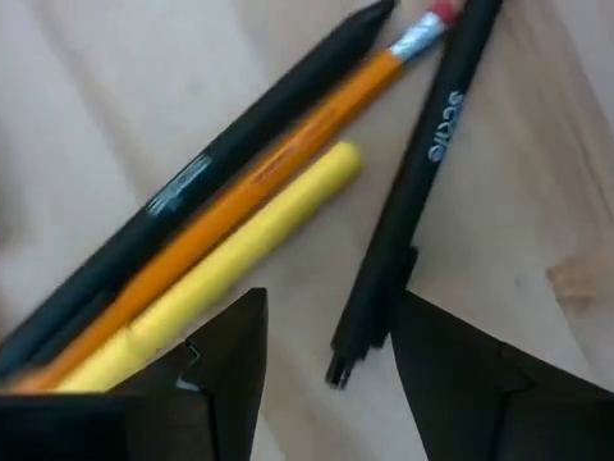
Prompt: If a spotlight sweeping sideways lit the black pen at (393, 243) first and then the orange pencil at (262, 179), which way was it moving, left or right?
Response: Left

Prompt: If the frame were rotated by two half-turns, where would the black pen at (393, 243) sit relative to the yellow marker at (232, 261), left or right?
Response: Right

